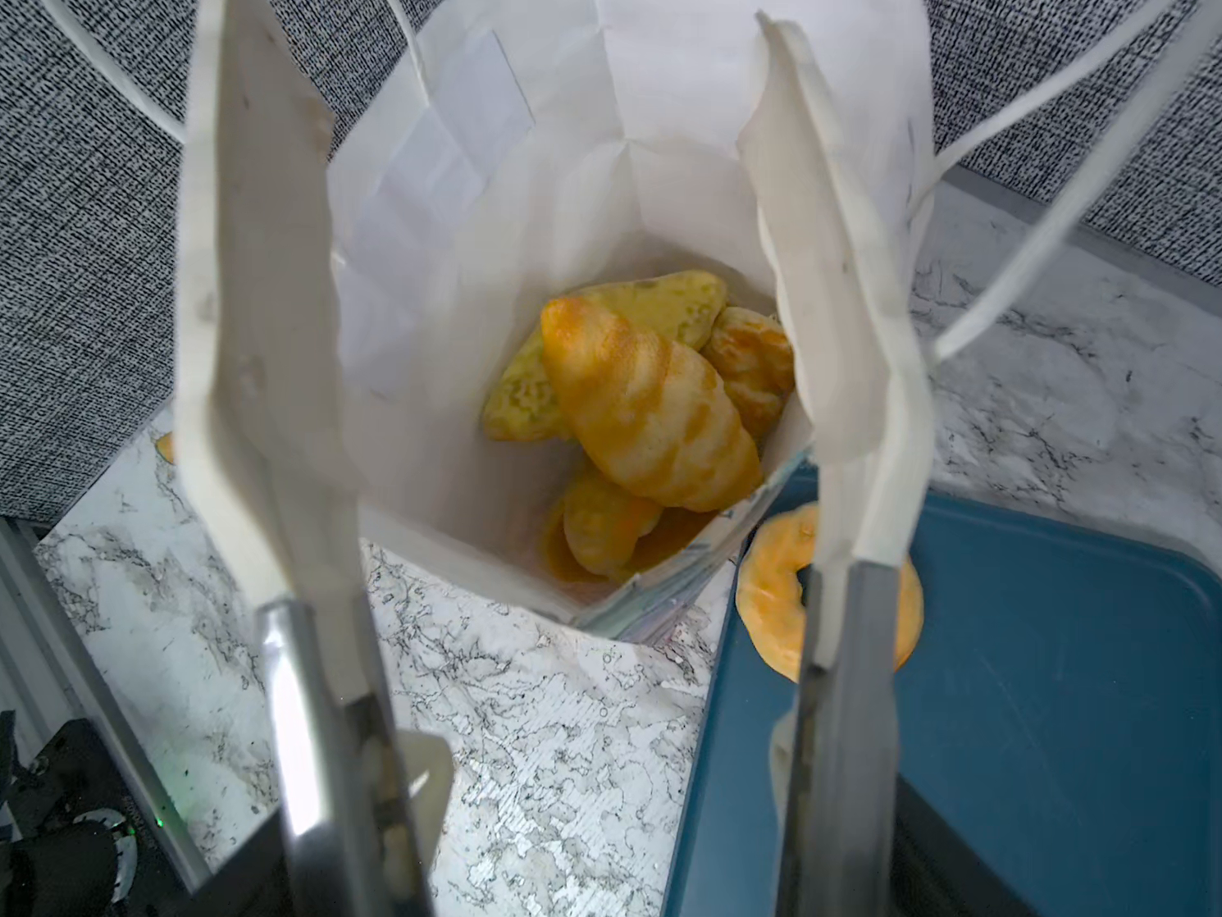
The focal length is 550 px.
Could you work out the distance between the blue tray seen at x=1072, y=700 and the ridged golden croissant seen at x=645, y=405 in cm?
29.6 cm

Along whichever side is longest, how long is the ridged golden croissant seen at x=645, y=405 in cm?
10.3 cm

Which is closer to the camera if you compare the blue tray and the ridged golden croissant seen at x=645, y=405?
the ridged golden croissant

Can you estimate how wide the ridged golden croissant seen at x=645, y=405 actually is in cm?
6.7 cm

